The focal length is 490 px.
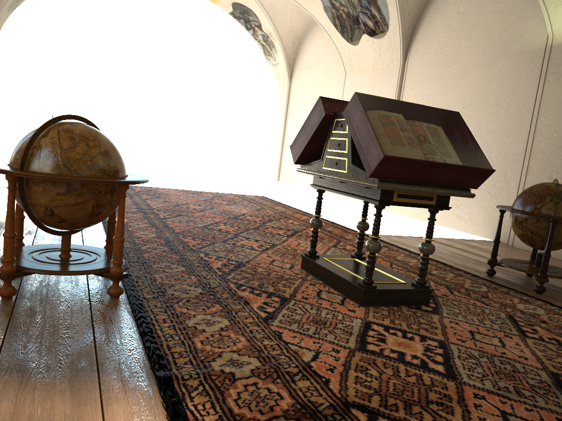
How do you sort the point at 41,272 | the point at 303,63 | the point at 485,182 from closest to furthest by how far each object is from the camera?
1. the point at 41,272
2. the point at 485,182
3. the point at 303,63

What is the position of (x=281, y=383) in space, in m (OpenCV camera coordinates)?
(0.00, 0.95, 2.83)

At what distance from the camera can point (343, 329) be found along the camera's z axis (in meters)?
3.86

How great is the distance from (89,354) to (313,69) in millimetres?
17579

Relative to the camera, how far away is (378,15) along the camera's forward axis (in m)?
13.8

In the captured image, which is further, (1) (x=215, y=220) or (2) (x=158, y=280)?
(1) (x=215, y=220)

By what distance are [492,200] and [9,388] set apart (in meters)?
10.3

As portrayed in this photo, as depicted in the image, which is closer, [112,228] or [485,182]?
[112,228]

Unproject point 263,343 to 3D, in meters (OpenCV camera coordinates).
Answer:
(-0.12, 0.86, 3.38)

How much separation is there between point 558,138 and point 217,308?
8.16m

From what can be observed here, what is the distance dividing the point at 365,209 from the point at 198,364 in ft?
11.0

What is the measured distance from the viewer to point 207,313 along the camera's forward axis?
3846 millimetres

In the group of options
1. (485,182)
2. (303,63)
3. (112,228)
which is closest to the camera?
(112,228)

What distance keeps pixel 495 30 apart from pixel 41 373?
37.5 ft

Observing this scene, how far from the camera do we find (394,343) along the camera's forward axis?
12.1ft

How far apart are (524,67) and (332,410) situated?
9.87 m

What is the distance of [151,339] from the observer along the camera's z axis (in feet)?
10.6

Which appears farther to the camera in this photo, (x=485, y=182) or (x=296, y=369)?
(x=485, y=182)

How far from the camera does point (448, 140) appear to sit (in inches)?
178

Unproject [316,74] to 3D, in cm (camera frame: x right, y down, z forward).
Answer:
(137, -562, 1877)

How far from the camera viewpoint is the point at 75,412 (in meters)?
2.34

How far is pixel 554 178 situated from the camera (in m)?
9.30

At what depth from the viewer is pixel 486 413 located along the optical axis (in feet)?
9.13
